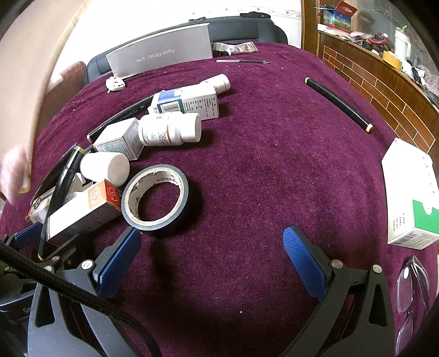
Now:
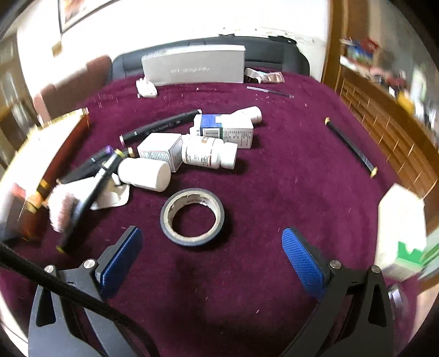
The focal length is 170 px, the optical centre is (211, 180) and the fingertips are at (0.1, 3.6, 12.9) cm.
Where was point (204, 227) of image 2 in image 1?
[167, 208]
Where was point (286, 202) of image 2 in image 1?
[265, 171]
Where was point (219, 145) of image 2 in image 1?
[176, 118]
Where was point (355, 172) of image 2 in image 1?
[347, 129]
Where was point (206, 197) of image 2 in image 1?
[166, 177]
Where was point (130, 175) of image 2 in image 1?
[89, 171]
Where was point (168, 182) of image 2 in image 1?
[127, 170]
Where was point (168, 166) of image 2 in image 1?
[123, 154]
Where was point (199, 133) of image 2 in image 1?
[157, 111]
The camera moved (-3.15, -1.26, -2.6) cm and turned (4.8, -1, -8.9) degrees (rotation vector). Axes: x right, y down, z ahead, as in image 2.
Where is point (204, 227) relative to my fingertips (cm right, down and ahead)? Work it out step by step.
Match in image 1: (167, 208)
Lens distortion: small
Corrected for the turn = (167, 208) rotated by (-4.8, 1, 8.9) degrees = (165, 216)
Parallax in x = 165 - 204 = -39 px
Pixels from centre = 165 - 211 = -46 px
Depth = (focal length × move right - pixels from centre × move ahead) / parallax = (170 × (-3.15) - (-46) × (-2.6)) / (-39) = (-535.5 - 119.6) / (-39) = -655.1 / (-39) = 16.8 cm
Right of the camera ≈ -0.7 cm
Down from the camera ≈ 4.8 cm
Offset = (right, down, depth) - fingertips = (-0.7, 4.8, 16.8) - (0.1, 3.6, 12.9) = (-0.8, 1.2, 3.9) cm
Between the fingers? no
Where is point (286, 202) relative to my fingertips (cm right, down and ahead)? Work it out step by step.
Match in image 1: (265, 171)
Lens distortion: too large to triangulate
Depth ≈ 17.1 cm
Right of the camera ≈ 8.2 cm
Down from the camera ≈ 2.4 cm
Offset = (right, down, depth) - fingertips = (8.2, 2.4, 17.1) - (0.1, 3.6, 12.9) = (8.1, -1.2, 4.2) cm
Between the fingers? no
